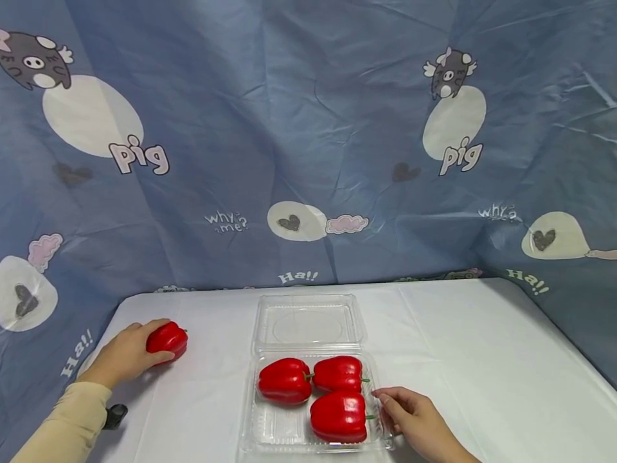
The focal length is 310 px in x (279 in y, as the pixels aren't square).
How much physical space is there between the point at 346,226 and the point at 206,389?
432 mm

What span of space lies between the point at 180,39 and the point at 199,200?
295 mm

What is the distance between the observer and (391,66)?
45.7cm

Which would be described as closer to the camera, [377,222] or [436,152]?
[436,152]

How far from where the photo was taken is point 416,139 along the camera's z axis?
547 millimetres

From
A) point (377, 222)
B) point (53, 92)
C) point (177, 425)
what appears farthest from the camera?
point (377, 222)

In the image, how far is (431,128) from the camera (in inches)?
21.32

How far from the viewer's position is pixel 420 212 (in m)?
0.692

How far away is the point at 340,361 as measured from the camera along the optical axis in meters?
0.551

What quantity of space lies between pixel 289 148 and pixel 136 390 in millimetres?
558

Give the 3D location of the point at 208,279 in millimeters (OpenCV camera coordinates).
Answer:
(-247, 131, 753)

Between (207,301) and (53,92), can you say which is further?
(207,301)

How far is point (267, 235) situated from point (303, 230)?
3.11 inches

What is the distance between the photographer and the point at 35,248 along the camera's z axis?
498mm

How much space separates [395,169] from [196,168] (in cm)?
36.7

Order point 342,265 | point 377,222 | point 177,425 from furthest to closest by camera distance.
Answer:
point 342,265 > point 377,222 > point 177,425

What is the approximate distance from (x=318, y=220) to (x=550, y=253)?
18.27 inches

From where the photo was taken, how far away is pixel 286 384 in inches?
20.17

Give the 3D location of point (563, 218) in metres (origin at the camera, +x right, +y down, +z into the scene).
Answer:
(0.475, -0.028, 0.591)

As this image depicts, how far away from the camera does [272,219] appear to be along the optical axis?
0.624 metres

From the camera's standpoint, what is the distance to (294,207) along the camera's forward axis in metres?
0.601

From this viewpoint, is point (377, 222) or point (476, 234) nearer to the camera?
point (377, 222)

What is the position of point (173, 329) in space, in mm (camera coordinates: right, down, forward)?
(-265, 214, 593)
